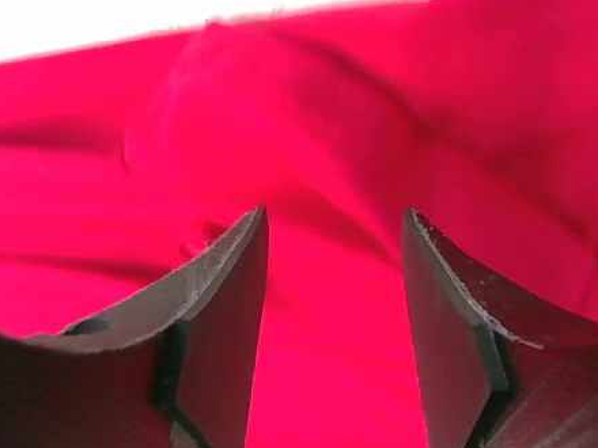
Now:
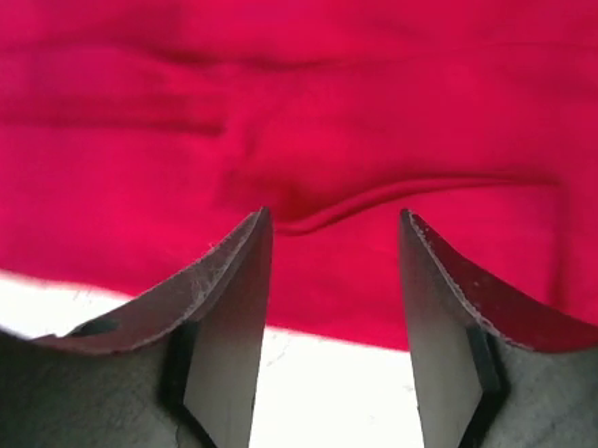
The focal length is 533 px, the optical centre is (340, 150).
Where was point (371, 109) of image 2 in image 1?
hidden
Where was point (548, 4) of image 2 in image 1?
[447, 148]
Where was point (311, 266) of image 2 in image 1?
hidden
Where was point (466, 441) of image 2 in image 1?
on the gripper
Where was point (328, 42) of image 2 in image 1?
[209, 183]
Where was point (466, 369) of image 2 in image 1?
on the gripper
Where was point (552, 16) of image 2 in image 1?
[453, 161]
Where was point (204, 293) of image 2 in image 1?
on the gripper
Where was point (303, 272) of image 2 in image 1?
hidden
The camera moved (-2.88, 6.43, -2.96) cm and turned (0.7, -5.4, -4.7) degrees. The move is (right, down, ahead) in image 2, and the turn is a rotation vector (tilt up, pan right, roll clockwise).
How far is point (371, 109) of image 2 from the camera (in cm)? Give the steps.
Same point in image 1: hidden, so can't triangulate
Estimated depth: about 24.9 cm
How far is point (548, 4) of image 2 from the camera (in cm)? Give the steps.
Same point in image 1: (447, 148)
Lens distortion: small
Without the rotation = (447, 148) rotated by (-0.7, 5.4, 4.7) degrees = (500, 166)
Shift in y = 166 - 4 = 162 px
Pixels from centre = 166 - 150 = 16 px
Depth = (focal length * move down - pixels from centre * move ahead) / shift = (533 * 6.43 - 16 * (-2.96)) / 162 = (3427.19 - (-47.36)) / 162 = 3474.55 / 162 = 21.4 cm
